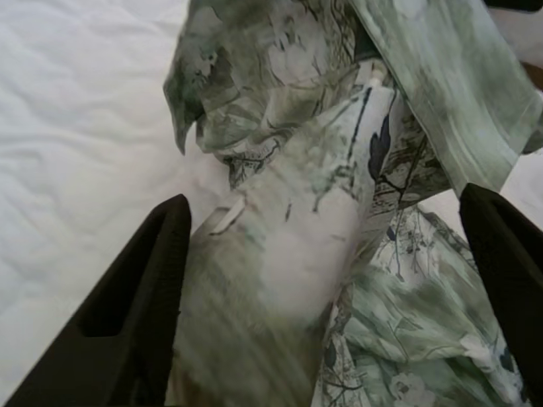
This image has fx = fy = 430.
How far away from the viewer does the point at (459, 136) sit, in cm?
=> About 14.8 centimeters
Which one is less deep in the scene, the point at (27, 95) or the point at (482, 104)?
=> The point at (482, 104)
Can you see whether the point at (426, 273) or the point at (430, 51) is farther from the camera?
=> The point at (426, 273)
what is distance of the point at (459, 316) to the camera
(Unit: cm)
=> About 37.9 centimeters
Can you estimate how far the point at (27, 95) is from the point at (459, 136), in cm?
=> About 50.8 centimeters
